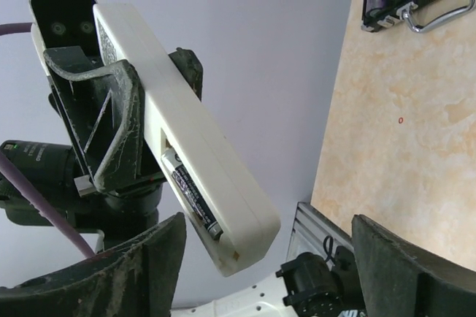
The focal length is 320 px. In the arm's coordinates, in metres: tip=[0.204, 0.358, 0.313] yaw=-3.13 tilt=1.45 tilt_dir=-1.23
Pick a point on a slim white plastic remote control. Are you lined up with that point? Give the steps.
Slim white plastic remote control: at (186, 124)
Going straight down, the gripper lands: right of the picture
Error right in the picture ≈ 0.024 m, after correcting for the viewing angle (in raw pixels, the point is left of the landing spot)
Error up in the picture ≈ 0.029 m
Picture right, in the arm's axes = (cos(yaw), sin(yaw)) = (cos(-3.13), sin(-3.13)) = (-1.000, -0.012)
Picture up, in the arm's axes = (-sin(yaw), cos(yaw)) = (0.012, -1.000)
Move = error right * picture right + error up * picture up = 0.024 * (-1.000, -0.012) + 0.029 * (0.012, -1.000) = (-0.024, -0.029) m
Goal = tip + move = (0.204, 0.358) + (-0.024, -0.029) = (0.180, 0.329) m
Length of the move = sqrt((-0.024)^2 + (-0.029)^2) = 0.038 m
Lined up (within 0.02 m)? 0.038 >= 0.02, so no
